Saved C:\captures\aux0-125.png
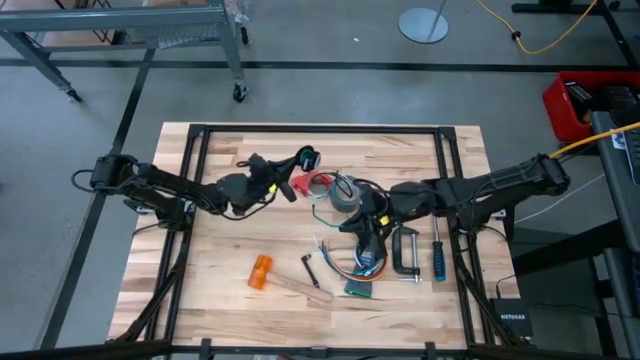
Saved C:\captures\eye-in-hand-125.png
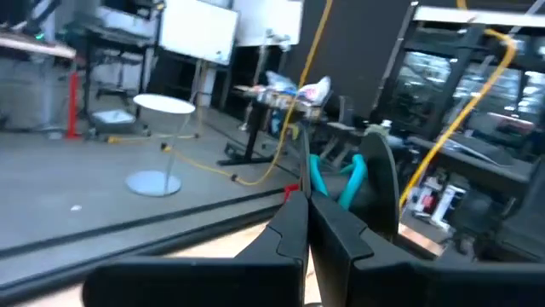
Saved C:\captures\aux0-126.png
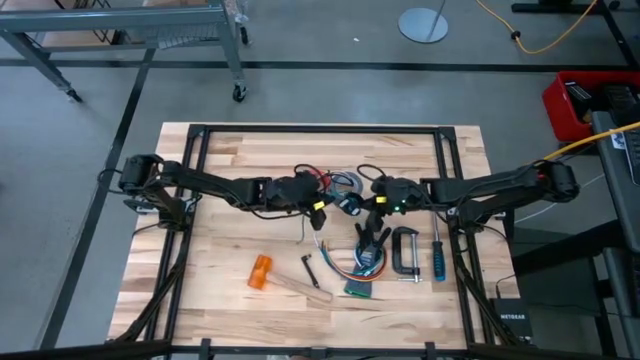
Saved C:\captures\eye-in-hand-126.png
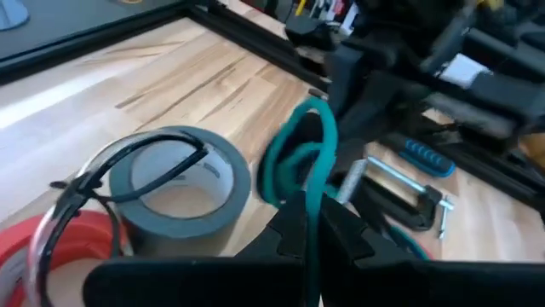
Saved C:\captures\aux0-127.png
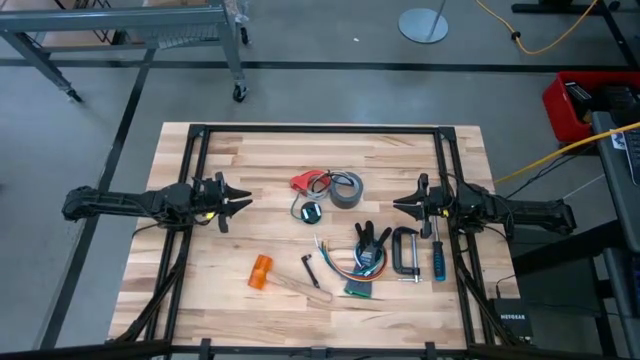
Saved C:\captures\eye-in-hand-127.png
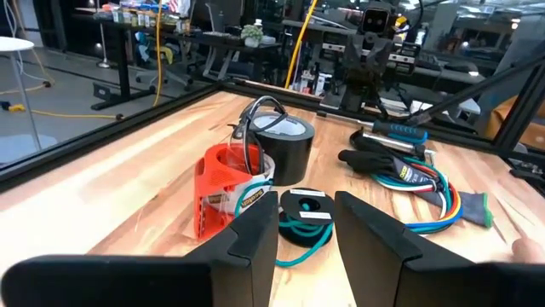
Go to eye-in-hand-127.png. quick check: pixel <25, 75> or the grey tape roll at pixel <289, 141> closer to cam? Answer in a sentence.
The grey tape roll at pixel <289, 141> is closer.

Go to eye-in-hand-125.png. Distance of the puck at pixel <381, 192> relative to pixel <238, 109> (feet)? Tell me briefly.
~16.2 ft

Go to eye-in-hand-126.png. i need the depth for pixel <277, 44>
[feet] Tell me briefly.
About 1.7 ft from the camera.

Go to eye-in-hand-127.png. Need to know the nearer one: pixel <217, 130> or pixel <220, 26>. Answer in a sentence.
The closer one is pixel <217, 130>.

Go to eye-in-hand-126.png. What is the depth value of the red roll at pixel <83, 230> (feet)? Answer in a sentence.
The red roll at pixel <83, 230> sits about 0.6 ft away.

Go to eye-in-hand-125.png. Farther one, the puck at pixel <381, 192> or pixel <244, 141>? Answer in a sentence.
It would be pixel <244, 141>.

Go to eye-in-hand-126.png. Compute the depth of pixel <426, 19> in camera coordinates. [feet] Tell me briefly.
Estimated at 0.5 ft.

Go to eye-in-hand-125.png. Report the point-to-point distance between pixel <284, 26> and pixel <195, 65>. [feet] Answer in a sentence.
The distance is about 5.3 ft.

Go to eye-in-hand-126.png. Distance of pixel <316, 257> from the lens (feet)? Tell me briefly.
Looks like 0.3 ft.

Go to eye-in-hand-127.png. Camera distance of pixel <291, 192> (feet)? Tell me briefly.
1.1 ft or so.

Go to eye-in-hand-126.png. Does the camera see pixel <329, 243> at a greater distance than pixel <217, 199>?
No.

